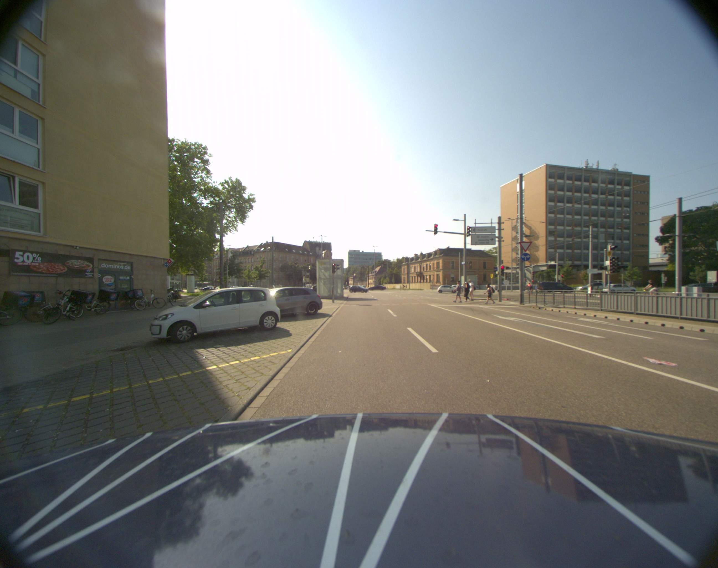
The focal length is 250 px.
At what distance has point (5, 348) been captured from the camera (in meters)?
6.74

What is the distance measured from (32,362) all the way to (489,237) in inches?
939

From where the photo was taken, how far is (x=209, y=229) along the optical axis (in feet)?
106

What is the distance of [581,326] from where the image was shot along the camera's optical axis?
9.27 meters

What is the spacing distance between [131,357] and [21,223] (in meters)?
9.67

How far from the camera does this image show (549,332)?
800 centimetres

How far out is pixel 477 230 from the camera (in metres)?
20.4

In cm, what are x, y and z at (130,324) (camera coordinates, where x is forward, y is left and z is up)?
(1066, 972, -158)

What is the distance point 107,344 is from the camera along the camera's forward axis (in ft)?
24.3

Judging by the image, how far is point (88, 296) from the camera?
35.5 feet

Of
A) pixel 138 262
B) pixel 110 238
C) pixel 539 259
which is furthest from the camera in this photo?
pixel 539 259

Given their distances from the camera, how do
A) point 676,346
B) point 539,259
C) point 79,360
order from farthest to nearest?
point 539,259, point 676,346, point 79,360

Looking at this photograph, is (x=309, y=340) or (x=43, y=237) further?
(x=43, y=237)

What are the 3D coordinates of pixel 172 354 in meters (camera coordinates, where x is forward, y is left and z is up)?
(6.32, 4.69, -1.68)

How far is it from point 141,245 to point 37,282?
5350 millimetres

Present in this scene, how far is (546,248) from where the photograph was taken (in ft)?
253

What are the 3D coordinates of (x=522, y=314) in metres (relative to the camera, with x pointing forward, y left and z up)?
(13.03, -8.35, -1.40)

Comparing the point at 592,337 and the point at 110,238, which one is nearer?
the point at 592,337

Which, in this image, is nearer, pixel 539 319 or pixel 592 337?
pixel 592 337

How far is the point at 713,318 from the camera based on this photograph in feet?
26.3

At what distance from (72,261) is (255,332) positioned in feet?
33.7

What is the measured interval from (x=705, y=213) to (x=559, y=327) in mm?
90947

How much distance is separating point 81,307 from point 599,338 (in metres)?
18.9
